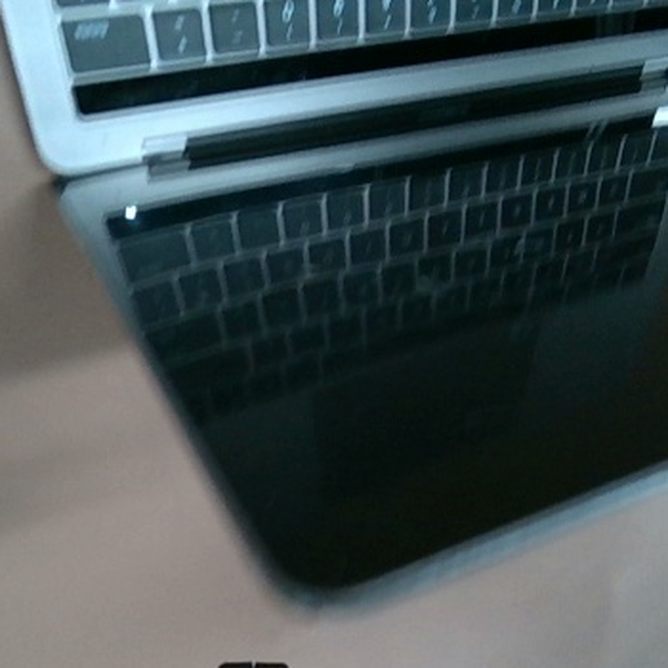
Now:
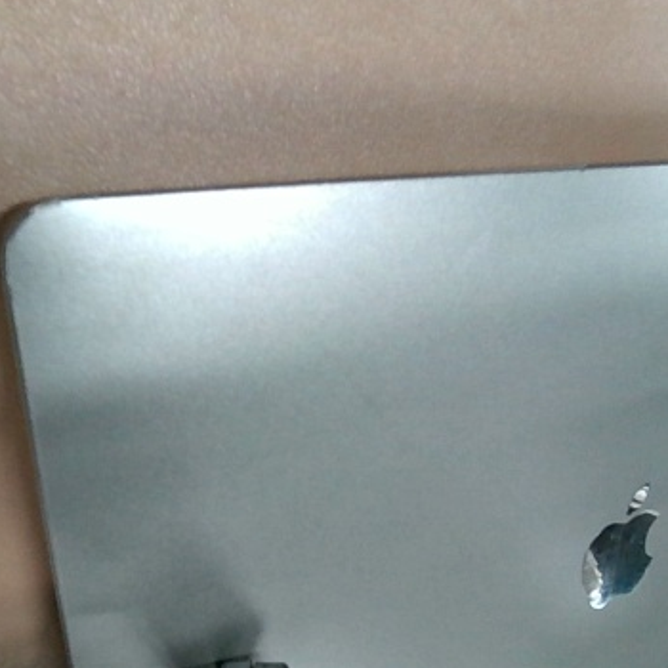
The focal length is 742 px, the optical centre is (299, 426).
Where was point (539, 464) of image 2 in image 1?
out of view
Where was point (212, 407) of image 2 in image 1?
out of view
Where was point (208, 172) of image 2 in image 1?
out of view
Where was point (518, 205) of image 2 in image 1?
out of view
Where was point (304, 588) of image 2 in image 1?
out of view
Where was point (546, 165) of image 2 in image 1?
out of view
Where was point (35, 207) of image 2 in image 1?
out of view
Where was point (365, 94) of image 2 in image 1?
out of view
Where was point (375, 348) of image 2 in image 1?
out of view
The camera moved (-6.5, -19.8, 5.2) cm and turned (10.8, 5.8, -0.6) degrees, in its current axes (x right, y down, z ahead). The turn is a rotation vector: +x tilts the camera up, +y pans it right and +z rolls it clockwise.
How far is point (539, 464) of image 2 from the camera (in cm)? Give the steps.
Match in image 1: out of view, so can't triangulate
Estimated depth ≈ 19.1 cm
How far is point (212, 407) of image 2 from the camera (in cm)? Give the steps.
Match in image 1: out of view, so can't triangulate
Estimated depth ≈ 14.0 cm
